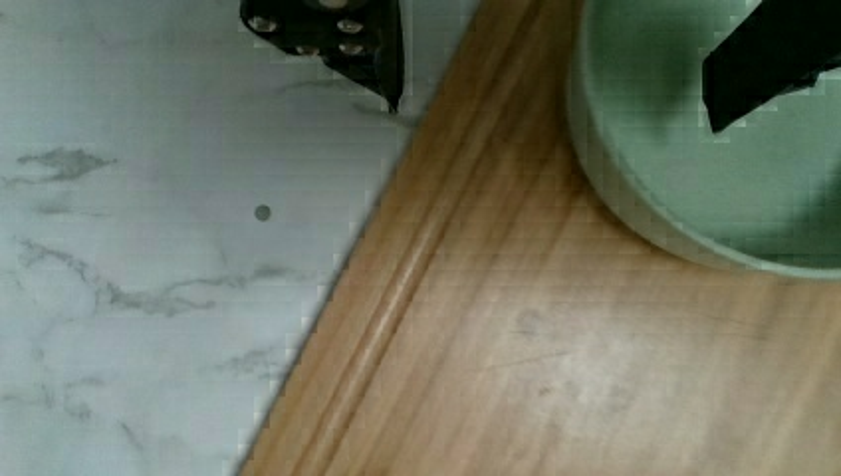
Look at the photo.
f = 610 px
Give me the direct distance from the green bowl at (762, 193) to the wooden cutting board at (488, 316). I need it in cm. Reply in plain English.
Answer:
The 3D distance between the green bowl at (762, 193) and the wooden cutting board at (488, 316) comes to 9.9 centimetres.
